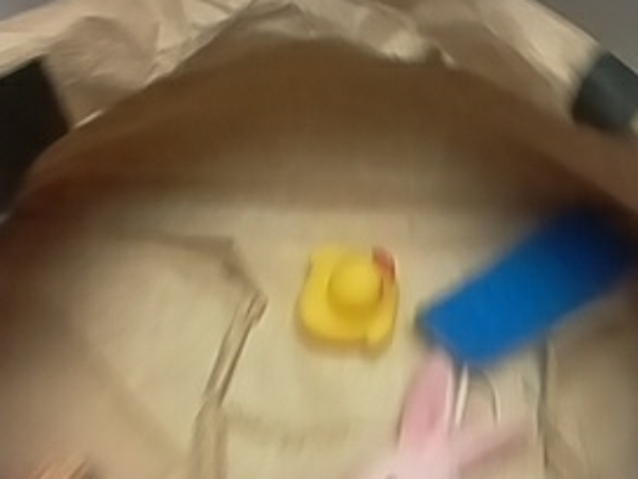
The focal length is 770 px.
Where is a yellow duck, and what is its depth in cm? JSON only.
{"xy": [347, 300], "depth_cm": 23.6}
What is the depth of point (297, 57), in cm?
20.9
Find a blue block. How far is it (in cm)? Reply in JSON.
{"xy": [576, 255], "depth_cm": 24.7}
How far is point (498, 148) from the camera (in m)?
0.26
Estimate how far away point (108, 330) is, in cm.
24.4
